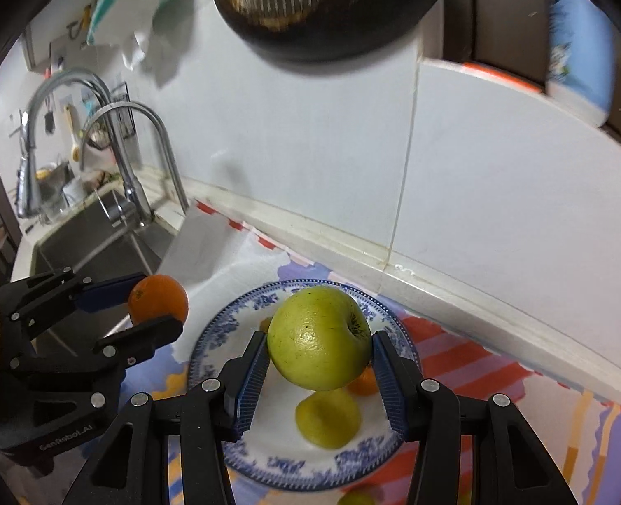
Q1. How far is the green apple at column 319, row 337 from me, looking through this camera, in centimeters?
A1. about 10 cm

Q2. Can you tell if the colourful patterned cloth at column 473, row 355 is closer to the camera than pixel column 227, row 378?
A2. no

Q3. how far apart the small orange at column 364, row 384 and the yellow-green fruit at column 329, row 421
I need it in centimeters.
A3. about 5 cm

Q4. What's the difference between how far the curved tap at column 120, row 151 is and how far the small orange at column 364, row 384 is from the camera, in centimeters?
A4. about 18 cm

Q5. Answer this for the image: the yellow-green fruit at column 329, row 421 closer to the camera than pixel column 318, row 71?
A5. yes

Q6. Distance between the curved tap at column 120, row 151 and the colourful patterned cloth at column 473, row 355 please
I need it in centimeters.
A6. about 64 cm

